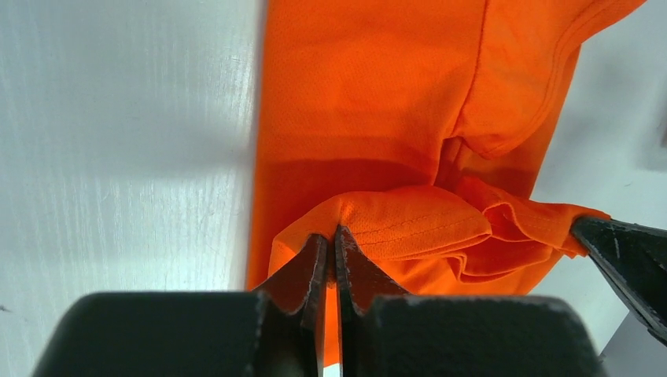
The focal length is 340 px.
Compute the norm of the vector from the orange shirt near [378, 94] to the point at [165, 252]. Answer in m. Around 0.135 meters.
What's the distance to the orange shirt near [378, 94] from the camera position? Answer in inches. I'd say 7.1 inches.
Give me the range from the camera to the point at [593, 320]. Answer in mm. 531 millimeters or so.
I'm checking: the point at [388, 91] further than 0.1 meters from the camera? Yes
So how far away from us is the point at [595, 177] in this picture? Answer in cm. Roughly 33.3 centimeters from the viewpoint.
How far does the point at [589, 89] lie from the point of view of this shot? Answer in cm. The camera is 26.8 centimeters from the point at [589, 89].
